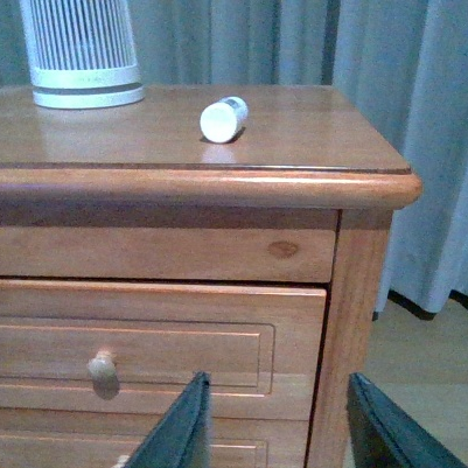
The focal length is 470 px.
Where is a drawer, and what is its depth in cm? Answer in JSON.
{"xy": [5, 350], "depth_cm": 41.3}
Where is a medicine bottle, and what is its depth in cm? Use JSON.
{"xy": [225, 117], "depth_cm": 35.8}
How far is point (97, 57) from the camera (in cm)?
50.3
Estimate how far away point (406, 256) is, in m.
0.980
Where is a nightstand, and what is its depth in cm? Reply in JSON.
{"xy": [367, 304], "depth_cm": 37.1}
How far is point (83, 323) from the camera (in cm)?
39.2
